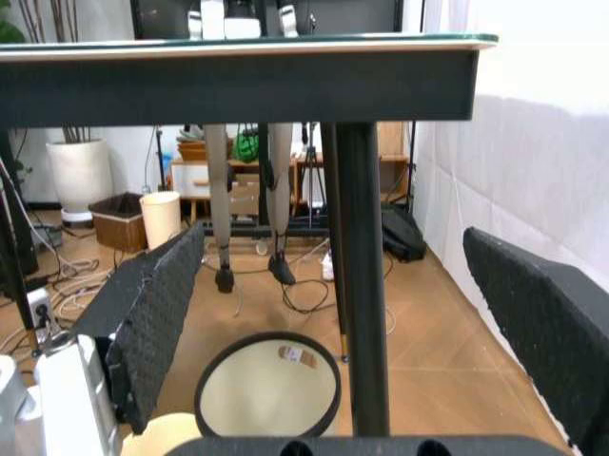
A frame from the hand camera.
**Question:** Can you tell how much farther the camera is from point (86, 170) than from point (482, 142)? Give it in metres.
**Answer:** 1.06 m

**Question:** Can you tell how much farther the camera is from point (483, 410) than from point (356, 389)? Give it in metres.
**Answer:** 0.60 m

**Question:** Can you tell how much farther the camera is from point (315, 201) than from point (101, 62)? Give it in metres.
**Answer:** 2.08 m

**Question:** If I'm looking through this camera, how far away is point (69, 210)? Give it in metres.
**Answer:** 2.35 m

